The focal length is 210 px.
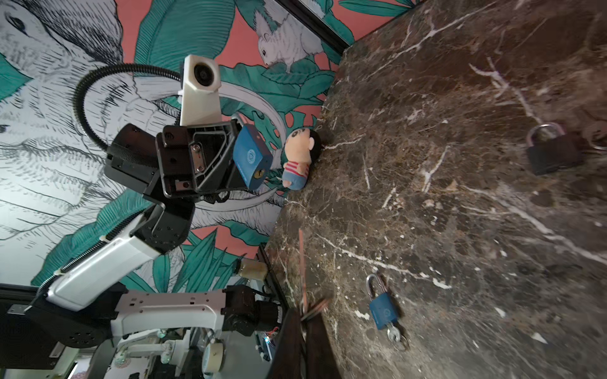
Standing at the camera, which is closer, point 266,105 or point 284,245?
point 284,245

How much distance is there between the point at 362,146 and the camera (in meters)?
0.47

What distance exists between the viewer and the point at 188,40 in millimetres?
590

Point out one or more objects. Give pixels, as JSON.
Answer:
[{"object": "ribbed black conduit", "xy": [77, 102]}]

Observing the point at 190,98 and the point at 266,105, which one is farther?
the point at 266,105

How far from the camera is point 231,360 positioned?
0.71 metres

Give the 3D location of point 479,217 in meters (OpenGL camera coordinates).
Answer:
(0.210, -0.023, -0.249)

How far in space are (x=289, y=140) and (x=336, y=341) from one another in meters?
0.47

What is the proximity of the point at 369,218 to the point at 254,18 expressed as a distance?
2.148 feet

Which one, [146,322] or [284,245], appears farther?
[284,245]

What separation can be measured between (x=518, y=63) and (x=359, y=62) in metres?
0.41

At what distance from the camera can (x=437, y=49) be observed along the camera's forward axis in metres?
0.38

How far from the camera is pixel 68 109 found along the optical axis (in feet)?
1.74

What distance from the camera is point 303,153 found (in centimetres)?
60.2

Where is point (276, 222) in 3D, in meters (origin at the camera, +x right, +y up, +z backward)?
(-0.088, -0.089, -0.760)

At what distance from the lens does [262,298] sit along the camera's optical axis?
2.097ft

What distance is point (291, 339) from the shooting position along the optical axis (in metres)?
0.07

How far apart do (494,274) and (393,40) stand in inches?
19.66
